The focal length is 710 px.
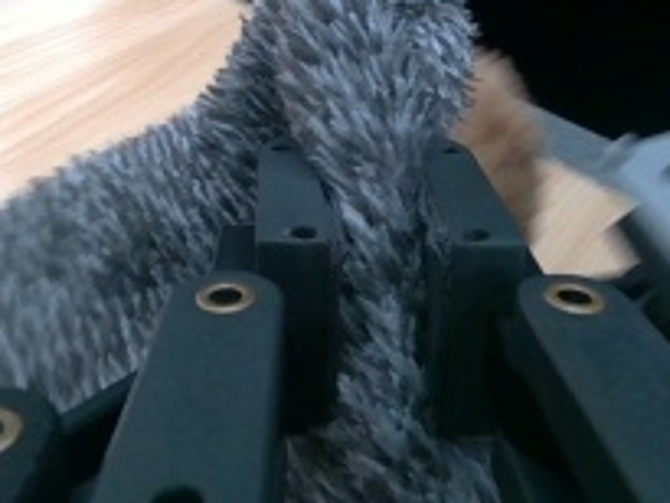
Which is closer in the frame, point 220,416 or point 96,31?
point 220,416

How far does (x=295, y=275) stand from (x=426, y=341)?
0.063 ft

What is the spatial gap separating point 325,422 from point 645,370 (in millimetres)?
38

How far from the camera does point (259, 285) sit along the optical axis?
0.078 m

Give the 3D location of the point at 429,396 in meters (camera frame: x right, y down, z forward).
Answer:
(0.011, 0.017, 0.087)

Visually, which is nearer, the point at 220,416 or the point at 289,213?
the point at 220,416

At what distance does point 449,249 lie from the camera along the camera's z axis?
0.082m

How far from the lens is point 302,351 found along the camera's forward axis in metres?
0.085

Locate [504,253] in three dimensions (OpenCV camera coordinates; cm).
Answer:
(1.9, 0.0, 8.2)

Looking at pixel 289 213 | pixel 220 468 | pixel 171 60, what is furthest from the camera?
pixel 171 60

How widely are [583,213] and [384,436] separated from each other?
0.350m

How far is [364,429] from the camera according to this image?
86 mm

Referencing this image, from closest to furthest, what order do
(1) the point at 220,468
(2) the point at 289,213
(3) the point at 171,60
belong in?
1. (1) the point at 220,468
2. (2) the point at 289,213
3. (3) the point at 171,60

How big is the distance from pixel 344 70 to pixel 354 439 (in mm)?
51

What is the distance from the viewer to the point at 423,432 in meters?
0.086

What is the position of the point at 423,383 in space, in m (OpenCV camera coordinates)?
(0.011, 0.016, 0.088)

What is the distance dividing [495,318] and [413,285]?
0.044ft

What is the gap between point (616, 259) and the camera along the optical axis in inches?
15.02

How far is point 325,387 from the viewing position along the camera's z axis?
86mm

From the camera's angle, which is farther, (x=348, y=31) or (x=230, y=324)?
(x=348, y=31)

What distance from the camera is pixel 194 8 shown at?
516mm

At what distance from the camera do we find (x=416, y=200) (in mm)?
96

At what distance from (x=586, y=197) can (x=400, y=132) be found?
13.66 inches
